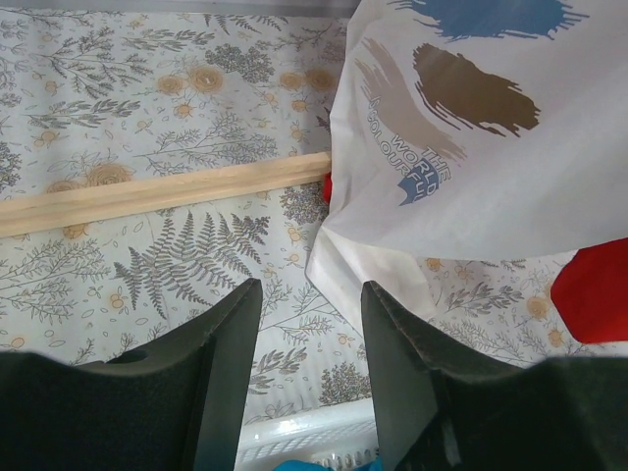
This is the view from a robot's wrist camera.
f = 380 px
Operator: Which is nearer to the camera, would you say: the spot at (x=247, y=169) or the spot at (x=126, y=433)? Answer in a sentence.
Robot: The spot at (x=126, y=433) is closer to the camera.
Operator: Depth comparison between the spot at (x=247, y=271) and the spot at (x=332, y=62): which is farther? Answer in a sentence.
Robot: It's the spot at (x=332, y=62).
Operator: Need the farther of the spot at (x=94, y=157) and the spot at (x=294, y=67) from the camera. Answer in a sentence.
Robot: The spot at (x=294, y=67) is deeper.
